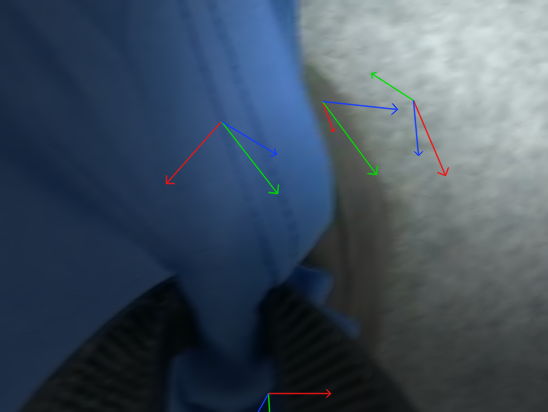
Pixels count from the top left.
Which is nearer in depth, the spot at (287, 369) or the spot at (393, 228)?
The spot at (287, 369)
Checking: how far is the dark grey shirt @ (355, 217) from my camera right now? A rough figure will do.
254 mm
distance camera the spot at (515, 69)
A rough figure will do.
257 mm
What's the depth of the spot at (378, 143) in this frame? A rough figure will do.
253 mm
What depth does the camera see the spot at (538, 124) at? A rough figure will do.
258 mm
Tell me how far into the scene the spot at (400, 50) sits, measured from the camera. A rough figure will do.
252 mm
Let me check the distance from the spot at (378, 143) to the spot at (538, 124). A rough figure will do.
79 mm
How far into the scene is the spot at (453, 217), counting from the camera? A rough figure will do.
257 mm
